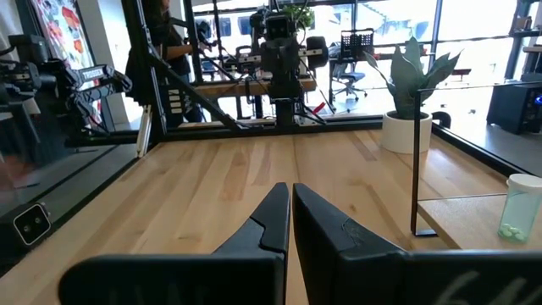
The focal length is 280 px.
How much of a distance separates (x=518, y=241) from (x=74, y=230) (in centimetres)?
53.8

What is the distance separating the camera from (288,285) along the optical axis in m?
0.28

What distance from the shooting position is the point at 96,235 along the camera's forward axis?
0.38 m

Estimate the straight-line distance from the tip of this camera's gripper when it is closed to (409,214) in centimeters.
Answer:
32.5

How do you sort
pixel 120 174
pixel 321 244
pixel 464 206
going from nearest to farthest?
pixel 321 244 → pixel 464 206 → pixel 120 174

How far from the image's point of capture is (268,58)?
541mm

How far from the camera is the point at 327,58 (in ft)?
1.86

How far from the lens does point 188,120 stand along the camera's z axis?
910 millimetres

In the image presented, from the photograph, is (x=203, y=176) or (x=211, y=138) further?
(x=211, y=138)

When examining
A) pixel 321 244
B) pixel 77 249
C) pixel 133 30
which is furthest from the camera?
pixel 133 30

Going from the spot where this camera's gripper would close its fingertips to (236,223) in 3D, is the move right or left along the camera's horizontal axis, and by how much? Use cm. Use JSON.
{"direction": "left", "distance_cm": 5.9}

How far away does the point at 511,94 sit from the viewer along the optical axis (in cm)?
302.7

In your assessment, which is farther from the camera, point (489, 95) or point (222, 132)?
point (489, 95)

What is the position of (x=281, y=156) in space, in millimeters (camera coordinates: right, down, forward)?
(23, 6, 603)

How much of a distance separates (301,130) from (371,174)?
298mm

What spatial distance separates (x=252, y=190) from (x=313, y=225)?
39.4cm

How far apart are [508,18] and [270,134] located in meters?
3.92

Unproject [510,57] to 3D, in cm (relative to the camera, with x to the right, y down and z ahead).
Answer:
(287.2, -115.4, 327.8)

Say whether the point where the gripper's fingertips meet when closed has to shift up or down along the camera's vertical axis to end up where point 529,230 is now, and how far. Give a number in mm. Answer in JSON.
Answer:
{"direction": "down", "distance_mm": 55}

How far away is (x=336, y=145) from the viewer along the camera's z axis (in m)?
0.65

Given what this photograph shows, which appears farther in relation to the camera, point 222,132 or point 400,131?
point 222,132

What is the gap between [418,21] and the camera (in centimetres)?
314.7

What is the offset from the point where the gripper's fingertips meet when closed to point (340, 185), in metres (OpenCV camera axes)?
(0.103, 0.035, 0.345)

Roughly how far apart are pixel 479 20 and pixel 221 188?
399.9 centimetres

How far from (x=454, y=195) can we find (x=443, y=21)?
363.5cm

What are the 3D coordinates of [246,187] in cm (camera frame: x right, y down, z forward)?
(-4.2, 5.9, 47.7)

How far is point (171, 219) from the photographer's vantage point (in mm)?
402
